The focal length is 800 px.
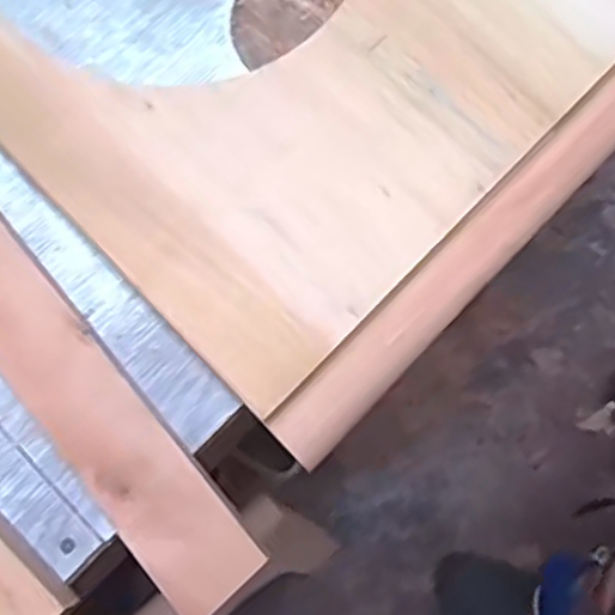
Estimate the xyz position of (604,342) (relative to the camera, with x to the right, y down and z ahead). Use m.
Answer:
(0.493, 0.055, 1.322)

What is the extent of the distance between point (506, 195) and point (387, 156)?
0.08 meters

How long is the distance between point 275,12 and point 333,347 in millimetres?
242

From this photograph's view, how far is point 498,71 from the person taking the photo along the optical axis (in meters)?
0.48

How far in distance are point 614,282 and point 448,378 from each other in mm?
345

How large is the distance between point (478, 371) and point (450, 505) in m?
0.21

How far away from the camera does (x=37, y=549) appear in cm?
47.0

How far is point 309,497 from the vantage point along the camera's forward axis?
127.2cm

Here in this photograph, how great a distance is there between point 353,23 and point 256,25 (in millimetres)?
77

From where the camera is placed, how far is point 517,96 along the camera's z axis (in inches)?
18.94

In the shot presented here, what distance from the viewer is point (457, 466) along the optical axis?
1.28 m

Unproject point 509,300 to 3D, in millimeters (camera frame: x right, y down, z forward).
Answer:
(334, -14, 1316)

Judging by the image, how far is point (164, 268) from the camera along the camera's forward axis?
464mm

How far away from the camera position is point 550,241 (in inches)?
53.27

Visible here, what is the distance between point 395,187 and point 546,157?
0.10 metres

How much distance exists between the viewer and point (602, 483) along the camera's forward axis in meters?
1.26

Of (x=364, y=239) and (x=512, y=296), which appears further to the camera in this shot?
(x=512, y=296)

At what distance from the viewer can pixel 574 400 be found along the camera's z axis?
1.29 metres

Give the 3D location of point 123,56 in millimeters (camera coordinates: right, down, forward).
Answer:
(-121, -167, 519)
